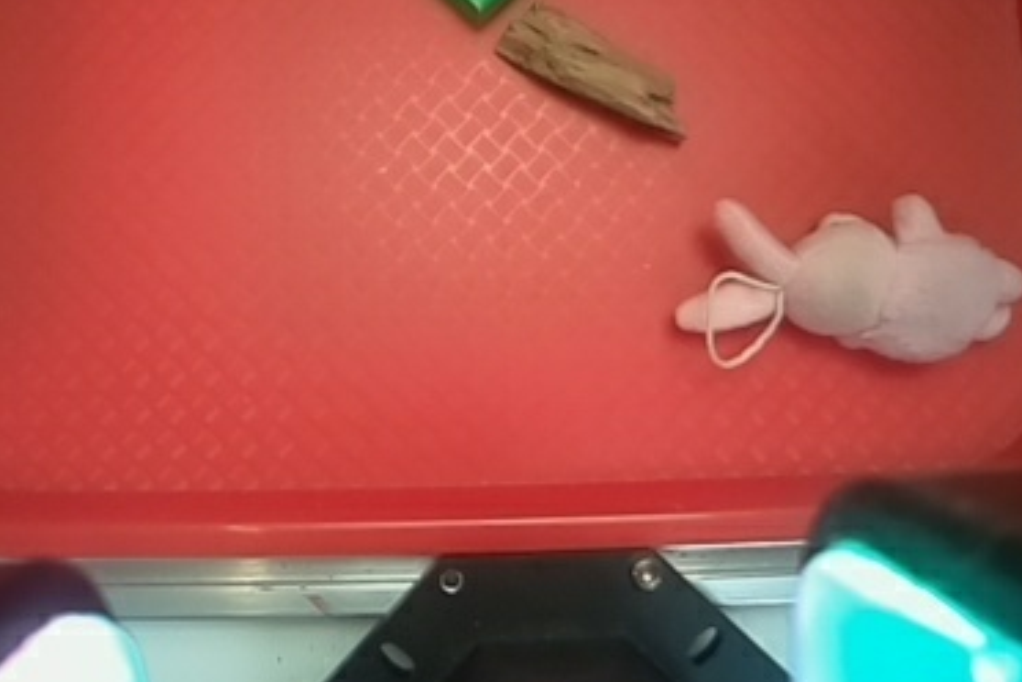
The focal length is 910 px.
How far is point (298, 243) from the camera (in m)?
0.293
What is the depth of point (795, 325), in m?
0.284
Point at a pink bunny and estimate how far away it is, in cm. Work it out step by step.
Location: (916, 295)
Edges: (849, 214), (852, 346)
Size in pixels = √((852 − 849)² + (346 − 214)²) = 132 px
Real size ≈ 4.1 cm
Depth = focal length × real size / size in pixels = 910 × 4.1 / 132 = 28.3 cm
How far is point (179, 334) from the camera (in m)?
0.290
